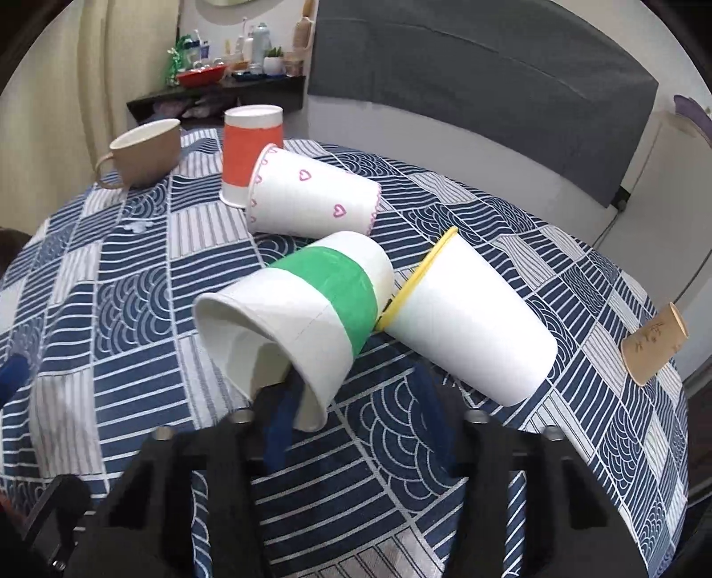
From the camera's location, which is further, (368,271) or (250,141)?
(250,141)

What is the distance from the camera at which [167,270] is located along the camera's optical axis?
176 mm

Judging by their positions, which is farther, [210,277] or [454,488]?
[210,277]

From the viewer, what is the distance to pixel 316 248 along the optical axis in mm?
125

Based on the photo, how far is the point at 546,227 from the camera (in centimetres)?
33.6

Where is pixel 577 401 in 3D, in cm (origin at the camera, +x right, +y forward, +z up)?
(18.1, 15.4, -8.5)

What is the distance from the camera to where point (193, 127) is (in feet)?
2.052

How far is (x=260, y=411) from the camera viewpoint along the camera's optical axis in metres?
0.079

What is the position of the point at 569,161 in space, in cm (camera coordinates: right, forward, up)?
(70.6, 60.4, 44.4)

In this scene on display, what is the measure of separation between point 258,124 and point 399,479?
0.895 feet

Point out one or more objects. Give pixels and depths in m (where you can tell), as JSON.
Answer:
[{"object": "heart-print cup", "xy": [311, 199], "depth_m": 0.177}, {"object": "green band", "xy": [342, 287]}, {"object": "orange-banded cup", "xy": [251, 150], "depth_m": 0.203}, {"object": "tan mug", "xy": [142, 150], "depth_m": 0.206}, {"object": "brown paper cup", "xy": [653, 345]}, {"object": "yellow-rimmed cup", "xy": [467, 329], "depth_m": 0.123}]

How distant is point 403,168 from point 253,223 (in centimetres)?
25.8

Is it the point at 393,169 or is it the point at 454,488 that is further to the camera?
the point at 393,169

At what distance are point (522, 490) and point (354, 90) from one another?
0.998 meters

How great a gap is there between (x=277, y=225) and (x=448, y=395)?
160mm

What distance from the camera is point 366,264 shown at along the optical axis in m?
0.131

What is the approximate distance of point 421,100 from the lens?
2.200 ft

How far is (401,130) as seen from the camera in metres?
0.766
